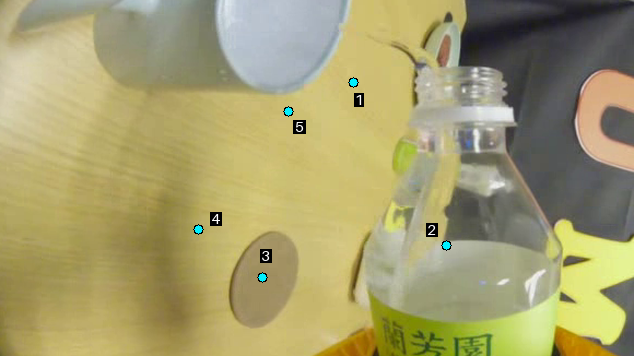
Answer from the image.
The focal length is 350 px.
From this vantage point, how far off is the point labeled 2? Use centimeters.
8.4 cm
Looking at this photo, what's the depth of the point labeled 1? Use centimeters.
45.4 cm
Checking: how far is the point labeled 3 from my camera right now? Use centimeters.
36.8 cm
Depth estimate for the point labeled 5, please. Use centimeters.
35.1 cm
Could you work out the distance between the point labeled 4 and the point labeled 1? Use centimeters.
29.8 cm
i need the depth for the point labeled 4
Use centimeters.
27.4 cm
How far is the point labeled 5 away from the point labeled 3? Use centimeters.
19.6 cm
